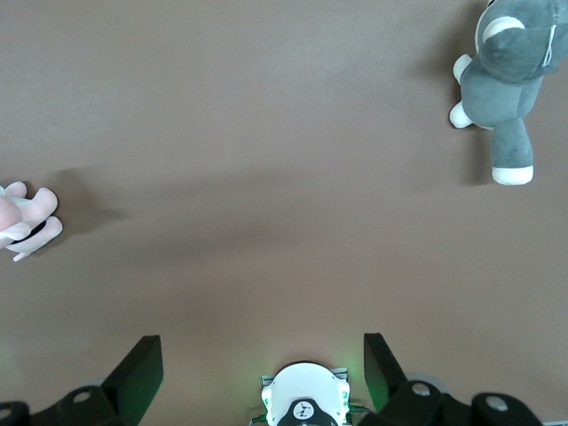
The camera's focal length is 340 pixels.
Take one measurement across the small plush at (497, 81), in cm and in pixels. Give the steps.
Real size ≈ 12.1 cm
Edges: (453, 69), (537, 93)
Size in the image = √((537 - 453)² + (93 - 69)²) = 87 px
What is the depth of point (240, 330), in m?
0.698
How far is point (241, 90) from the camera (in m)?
0.564
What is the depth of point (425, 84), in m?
0.555
